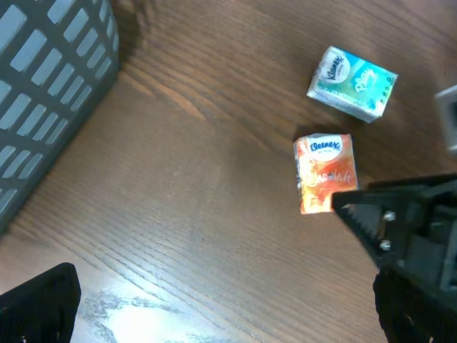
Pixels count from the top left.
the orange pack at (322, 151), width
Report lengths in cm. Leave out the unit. 5.6
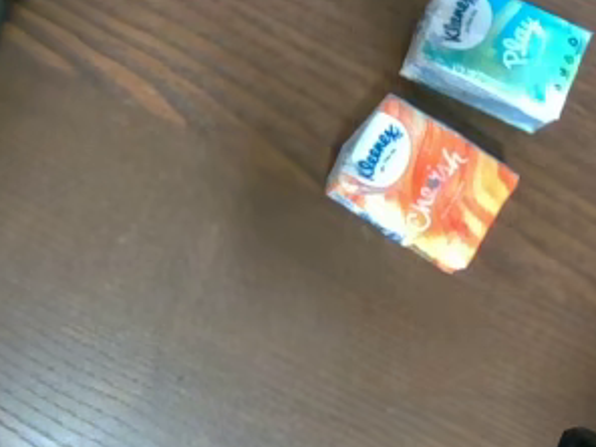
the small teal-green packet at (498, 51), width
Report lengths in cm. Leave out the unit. 7.4
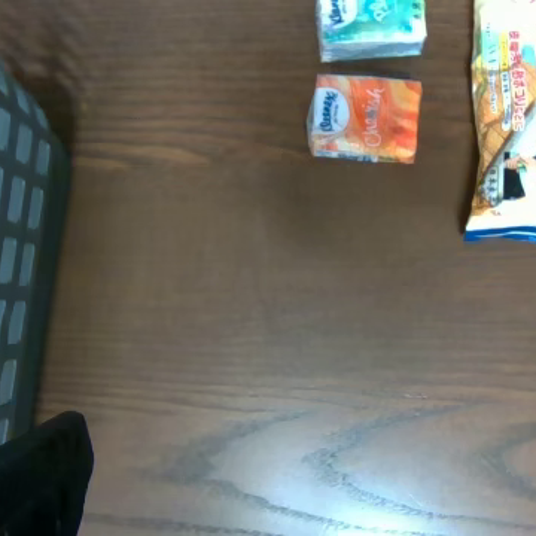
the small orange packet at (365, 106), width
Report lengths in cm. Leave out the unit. 7.3
